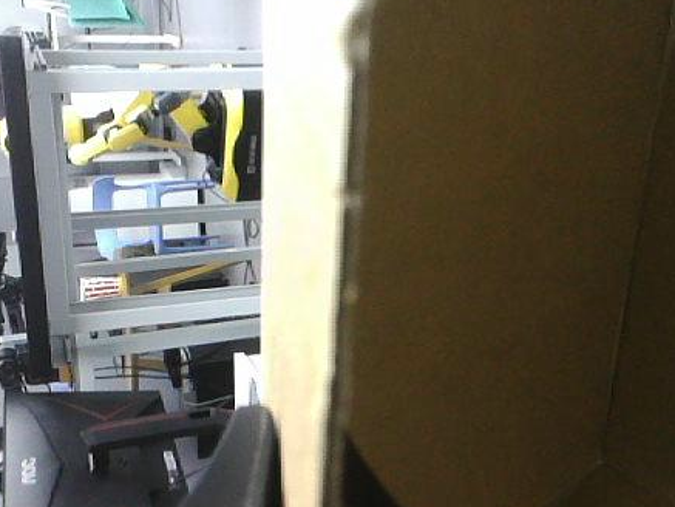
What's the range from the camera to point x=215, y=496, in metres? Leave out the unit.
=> 0.09
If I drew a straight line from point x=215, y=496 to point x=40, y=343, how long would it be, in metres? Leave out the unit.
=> 1.85
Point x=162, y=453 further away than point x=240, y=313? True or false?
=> false
